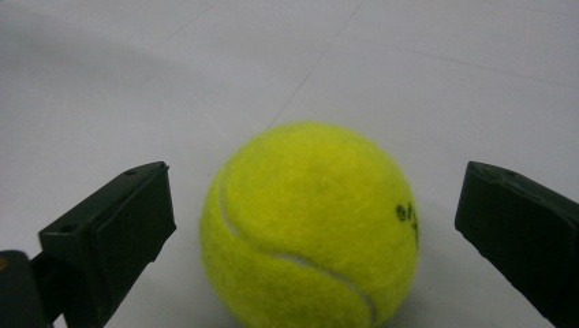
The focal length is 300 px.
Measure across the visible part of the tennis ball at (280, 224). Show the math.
Physical size ≈ 5.8 cm
Edge pixels: (200, 224), (418, 224)
Apparent size = 418 − 200 = 218 px
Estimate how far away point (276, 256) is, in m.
0.065
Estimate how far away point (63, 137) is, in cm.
16.6
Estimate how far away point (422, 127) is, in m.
0.166
